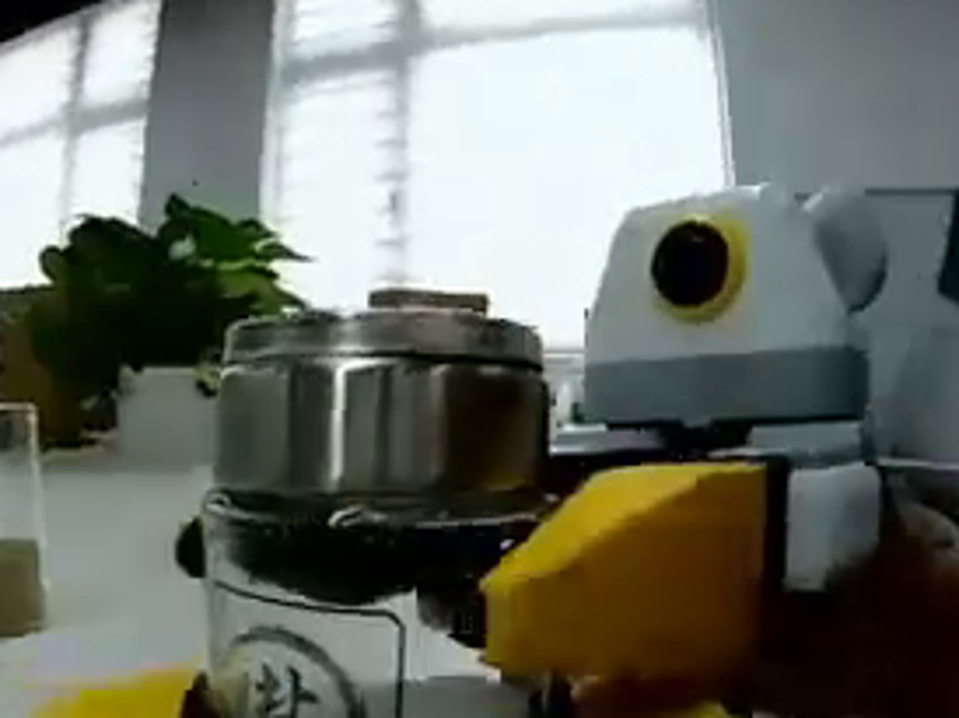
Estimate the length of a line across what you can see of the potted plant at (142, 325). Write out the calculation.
Physical size ~ 31.2 cm
Opposite edges: (98, 401), (210, 211)
Size in pixels = sqrt((210 - 98)**2 + (401 - 211)**2) = 221 px
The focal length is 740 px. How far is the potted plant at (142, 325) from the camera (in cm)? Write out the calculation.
Distance from the camera = focal length * physical size / size in pixels = 740 * 31.2 / 221 = 104.5 cm
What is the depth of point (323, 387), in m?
0.081
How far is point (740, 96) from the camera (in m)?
2.068
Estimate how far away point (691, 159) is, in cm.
222.8
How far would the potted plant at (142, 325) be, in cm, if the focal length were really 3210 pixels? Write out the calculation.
Distance from the camera = focal length * physical size / size in pixels = 3210 * 31.2 / 221 = 453.2 cm
